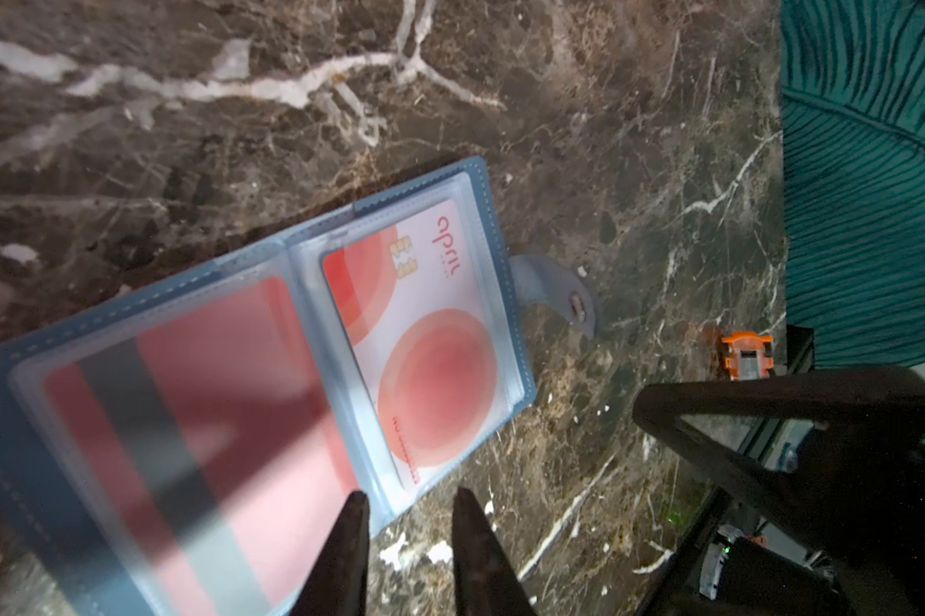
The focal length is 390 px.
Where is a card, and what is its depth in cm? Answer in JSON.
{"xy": [404, 287], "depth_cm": 13.2}
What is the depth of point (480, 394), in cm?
15.6
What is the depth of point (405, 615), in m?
0.154
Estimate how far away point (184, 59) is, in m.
0.100
